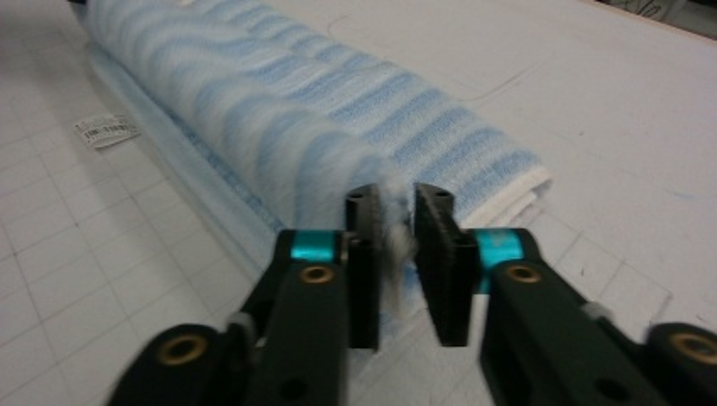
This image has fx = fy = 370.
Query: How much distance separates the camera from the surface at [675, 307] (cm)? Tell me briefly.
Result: 14.6 cm.
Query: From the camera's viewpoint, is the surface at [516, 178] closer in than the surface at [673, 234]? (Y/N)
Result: Y
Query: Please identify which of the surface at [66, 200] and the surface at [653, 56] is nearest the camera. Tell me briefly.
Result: the surface at [66, 200]
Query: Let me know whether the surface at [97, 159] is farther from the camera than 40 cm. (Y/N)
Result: N
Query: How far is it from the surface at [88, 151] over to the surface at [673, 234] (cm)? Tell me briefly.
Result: Looks like 29.4 cm.
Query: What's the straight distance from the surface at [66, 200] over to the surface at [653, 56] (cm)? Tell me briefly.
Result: Looks like 39.4 cm.
